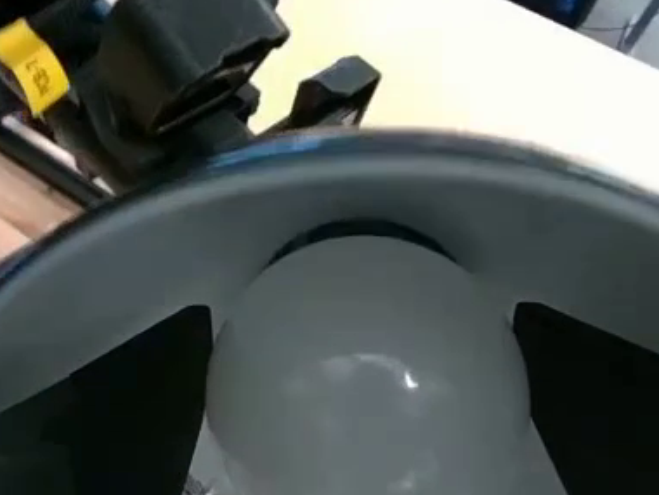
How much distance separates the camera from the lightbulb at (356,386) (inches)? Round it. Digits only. 4
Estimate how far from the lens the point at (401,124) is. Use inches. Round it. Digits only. 29
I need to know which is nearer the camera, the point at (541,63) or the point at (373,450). point at (373,450)
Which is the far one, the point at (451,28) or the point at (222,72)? point at (451,28)
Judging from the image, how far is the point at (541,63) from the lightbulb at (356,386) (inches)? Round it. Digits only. 37
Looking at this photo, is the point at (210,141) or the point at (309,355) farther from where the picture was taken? point at (210,141)
